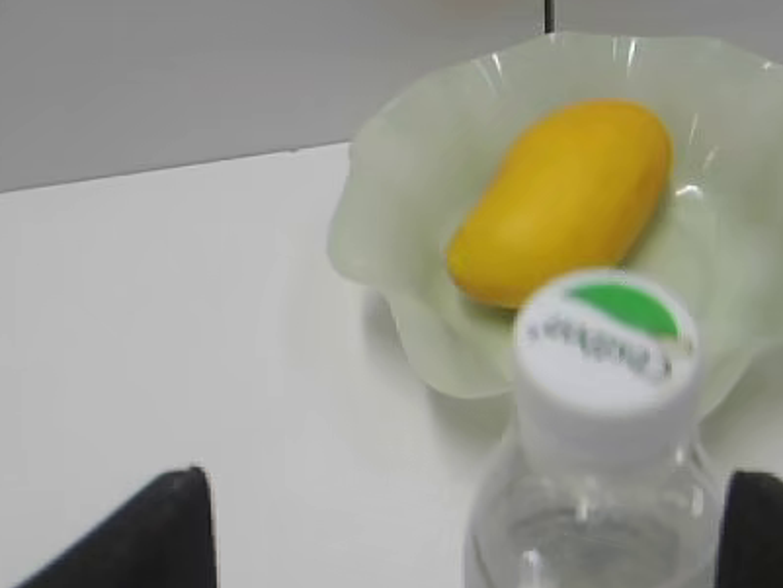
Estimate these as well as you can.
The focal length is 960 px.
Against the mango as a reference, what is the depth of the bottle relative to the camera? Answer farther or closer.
closer
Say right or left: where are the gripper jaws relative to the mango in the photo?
left
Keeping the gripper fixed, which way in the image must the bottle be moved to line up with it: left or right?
left
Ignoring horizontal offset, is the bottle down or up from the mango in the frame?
down
